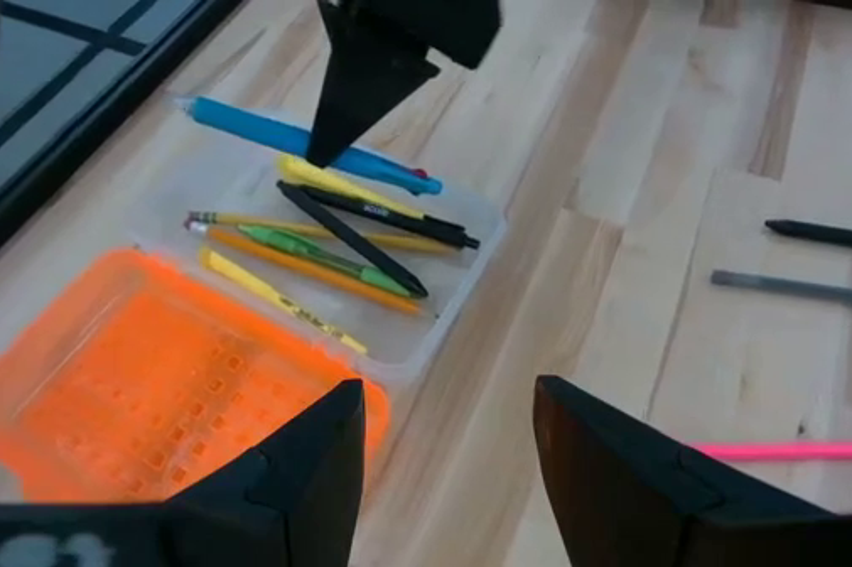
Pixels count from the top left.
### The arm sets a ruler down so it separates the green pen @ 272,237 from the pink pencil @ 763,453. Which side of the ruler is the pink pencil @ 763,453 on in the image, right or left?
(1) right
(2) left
1

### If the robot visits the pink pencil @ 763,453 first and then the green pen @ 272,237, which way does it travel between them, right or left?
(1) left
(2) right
1

